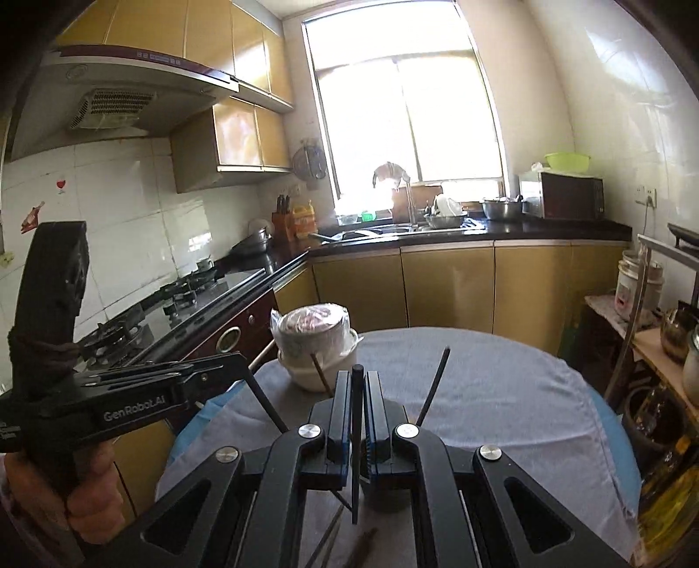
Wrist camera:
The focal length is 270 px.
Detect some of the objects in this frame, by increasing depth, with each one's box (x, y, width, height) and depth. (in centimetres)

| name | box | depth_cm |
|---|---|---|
| white plastic bucket | [278, 329, 83, 63] | 53.5 |
| gas stove | [78, 268, 185, 102] | 65.3 |
| stainless steel pot | [424, 215, 43, 15] | 128.6 |
| stainless steel pot | [482, 200, 41, 21] | 129.6 |
| silver faucet | [372, 162, 45, 67] | 132.7 |
| stainless steel pot | [229, 227, 43, 29] | 144.6 |
| wooden knife block | [272, 212, 23, 30] | 164.7 |

